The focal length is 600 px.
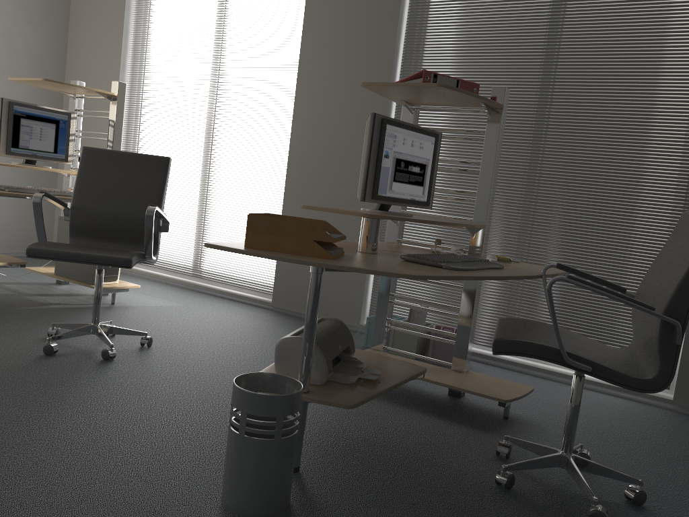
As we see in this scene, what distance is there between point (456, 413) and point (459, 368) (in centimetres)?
29

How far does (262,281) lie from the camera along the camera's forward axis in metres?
4.83

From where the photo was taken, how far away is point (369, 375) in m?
2.21

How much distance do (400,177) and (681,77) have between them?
1.86 metres

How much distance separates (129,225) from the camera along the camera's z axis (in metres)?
3.28

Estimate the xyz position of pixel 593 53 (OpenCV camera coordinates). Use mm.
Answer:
(1475, -1216, 3540)

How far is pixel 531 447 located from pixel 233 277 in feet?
10.5

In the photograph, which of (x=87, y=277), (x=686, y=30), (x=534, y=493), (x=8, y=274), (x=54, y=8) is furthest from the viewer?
(x=54, y=8)

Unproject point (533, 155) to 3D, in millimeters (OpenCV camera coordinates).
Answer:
(1184, -645, 3729)

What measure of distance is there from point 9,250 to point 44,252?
3.41 metres

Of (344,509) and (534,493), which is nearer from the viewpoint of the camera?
(344,509)

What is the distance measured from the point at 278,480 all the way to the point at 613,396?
2431 millimetres

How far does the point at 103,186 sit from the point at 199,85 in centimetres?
227

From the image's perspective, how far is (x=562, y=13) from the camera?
3.62 m

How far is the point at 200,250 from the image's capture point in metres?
5.14

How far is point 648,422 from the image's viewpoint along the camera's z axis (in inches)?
119

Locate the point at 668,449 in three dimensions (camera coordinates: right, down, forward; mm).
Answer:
(1458, 858, 2685)

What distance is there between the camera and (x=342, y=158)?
4.33m

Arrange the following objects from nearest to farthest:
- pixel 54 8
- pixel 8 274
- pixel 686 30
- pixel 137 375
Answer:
pixel 137 375
pixel 686 30
pixel 8 274
pixel 54 8

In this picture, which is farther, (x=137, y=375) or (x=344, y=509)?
(x=137, y=375)

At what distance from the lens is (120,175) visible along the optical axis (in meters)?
3.31

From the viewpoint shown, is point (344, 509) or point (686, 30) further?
point (686, 30)

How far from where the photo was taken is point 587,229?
3.58m
